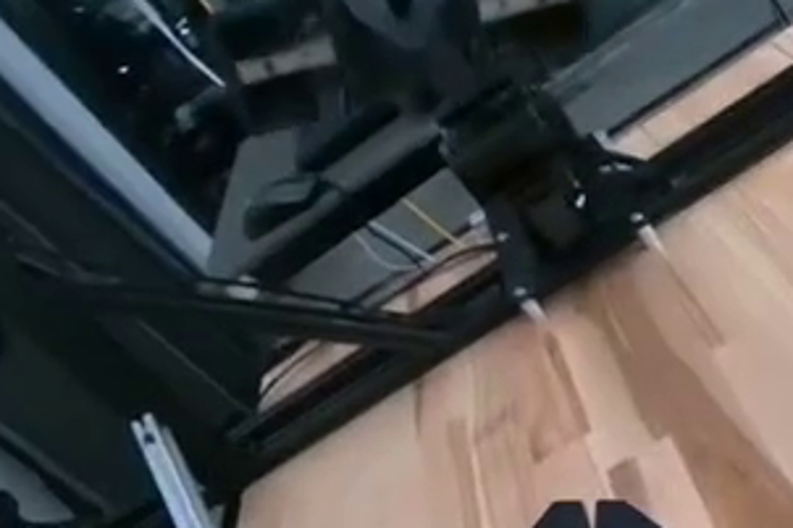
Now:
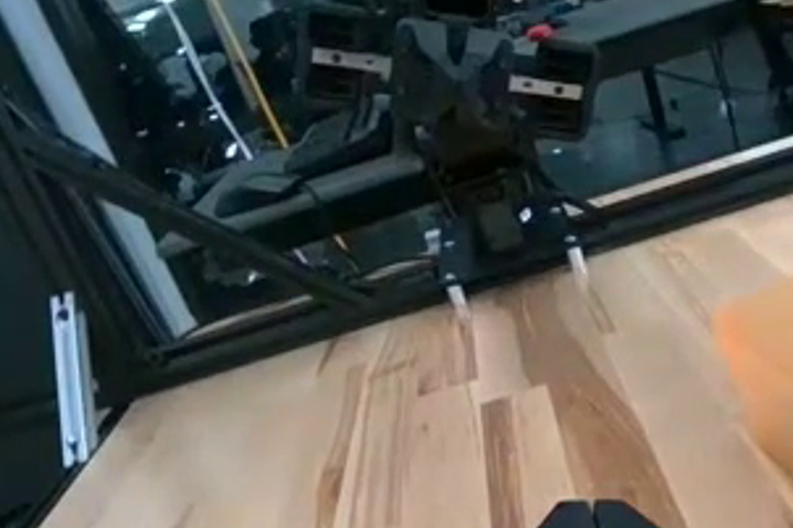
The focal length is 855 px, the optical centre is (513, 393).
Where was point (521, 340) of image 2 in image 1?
[621, 365]
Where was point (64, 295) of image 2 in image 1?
[142, 418]
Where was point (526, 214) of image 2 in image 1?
[580, 199]
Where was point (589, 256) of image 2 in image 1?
[661, 228]
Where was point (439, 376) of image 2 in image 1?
[549, 431]
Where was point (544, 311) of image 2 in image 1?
[633, 315]
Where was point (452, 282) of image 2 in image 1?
[524, 297]
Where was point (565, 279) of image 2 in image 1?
[643, 263]
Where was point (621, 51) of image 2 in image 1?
out of view
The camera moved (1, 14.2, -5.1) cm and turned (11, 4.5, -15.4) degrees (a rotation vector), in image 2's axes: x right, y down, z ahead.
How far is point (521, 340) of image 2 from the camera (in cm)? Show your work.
Match in image 1: (621, 365)
Lens distortion: small
With the camera's turn undone = (621, 365) rotated by (-11, -4.5, 15.4) degrees = (536, 549)
Disparity in y = 549 - 340 = 209 px
Pixels from centre = 549 - 393 = 156 px
Depth = (focal length × move down - pixels from centre × move ahead) / disparity = (855 × 14.2 - 156 × (-5.1)) / 209 = (12141 - (-795.6)) / 209 = 12936.6 / 209 = 61.9 cm
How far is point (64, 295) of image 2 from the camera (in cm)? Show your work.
Match in image 1: (142, 418)
Lens distortion: small
With the camera's turn undone = (142, 418) rotated by (-11, -4.5, 15.4) degrees = (39, 472)
Disparity in y = 472 - 295 = 177 px
Pixels from centre = 472 - 393 = 79 px
Depth = (focal length × move down - pixels from centre × move ahead) / disparity = (855 × 14.2 - 79 × (-5.1)) / 177 = (12141 - (-402.9)) / 177 = 12543.9 / 177 = 70.9 cm
